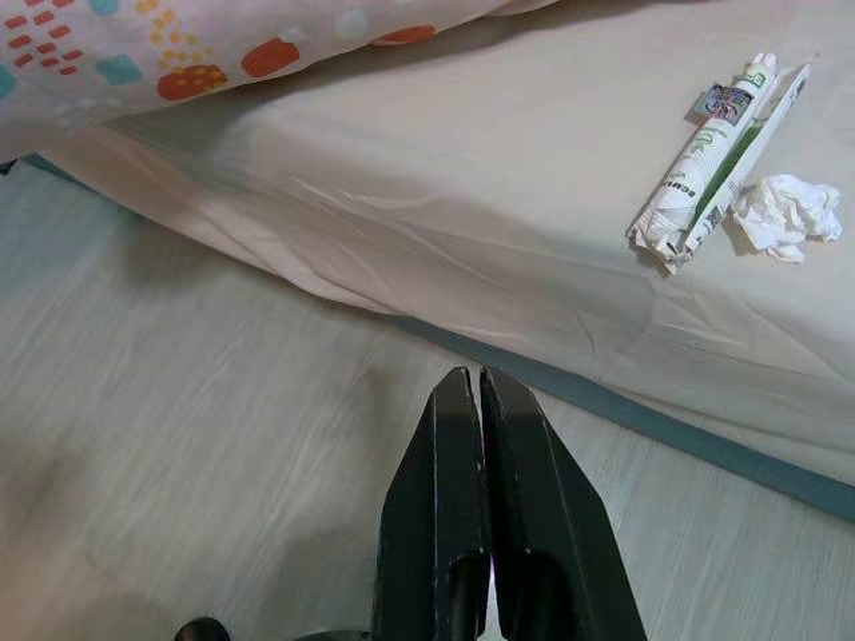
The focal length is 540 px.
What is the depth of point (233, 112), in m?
0.341
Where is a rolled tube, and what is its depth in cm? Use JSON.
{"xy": [708, 168], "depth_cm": 27.7}
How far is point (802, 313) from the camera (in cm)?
26.3
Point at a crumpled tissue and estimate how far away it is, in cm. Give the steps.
Position in the image: (790, 214)
Opposite edges: (786, 174), (786, 261)
Apparent span = 261 − 174 = 87 px
Actual span ≈ 4.4 cm
Depth = focal length × actual span ÷ apparent span = 540 × 4.4 ÷ 87 = 27.3 cm
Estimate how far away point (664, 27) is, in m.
0.316
